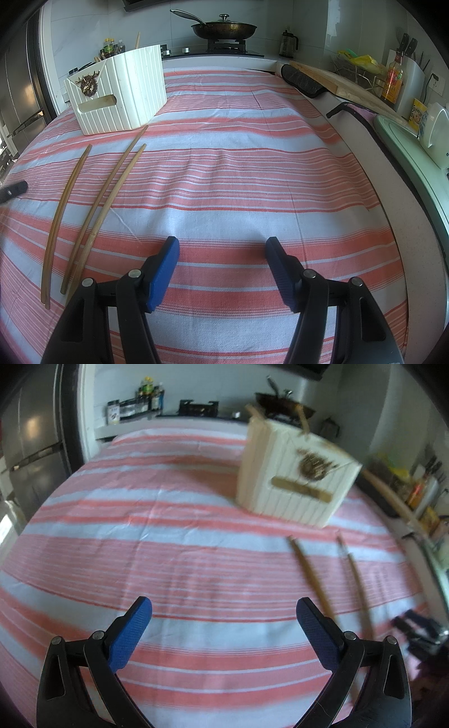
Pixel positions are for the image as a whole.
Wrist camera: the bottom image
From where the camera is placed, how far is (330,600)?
0.168 metres

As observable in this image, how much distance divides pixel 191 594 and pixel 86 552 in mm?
139

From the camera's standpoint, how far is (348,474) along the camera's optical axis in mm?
169

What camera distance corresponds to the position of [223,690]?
0.337ft

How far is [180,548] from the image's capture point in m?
0.186

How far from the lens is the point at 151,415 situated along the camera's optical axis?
0.579 m

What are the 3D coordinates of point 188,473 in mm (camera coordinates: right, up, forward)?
(-64, 139, 295)

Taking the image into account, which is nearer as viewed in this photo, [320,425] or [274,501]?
[274,501]

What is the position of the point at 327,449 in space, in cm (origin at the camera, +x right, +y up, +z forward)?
(12.3, 11.8, 15.3)

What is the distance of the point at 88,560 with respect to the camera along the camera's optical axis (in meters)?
0.154

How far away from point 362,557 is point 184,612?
286 millimetres

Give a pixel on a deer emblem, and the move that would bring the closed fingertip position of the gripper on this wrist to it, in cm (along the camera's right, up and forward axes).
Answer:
(314, 467), offset (11.2, 13.5, 4.3)

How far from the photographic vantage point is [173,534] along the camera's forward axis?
0.645ft

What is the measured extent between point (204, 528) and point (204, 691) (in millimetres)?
174

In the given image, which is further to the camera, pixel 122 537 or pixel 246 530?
pixel 246 530

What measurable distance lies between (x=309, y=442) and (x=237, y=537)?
0.146 metres

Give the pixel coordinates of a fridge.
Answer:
(30, 456)

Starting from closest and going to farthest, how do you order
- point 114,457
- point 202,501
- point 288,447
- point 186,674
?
point 186,674, point 288,447, point 202,501, point 114,457

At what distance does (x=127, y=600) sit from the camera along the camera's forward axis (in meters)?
0.139
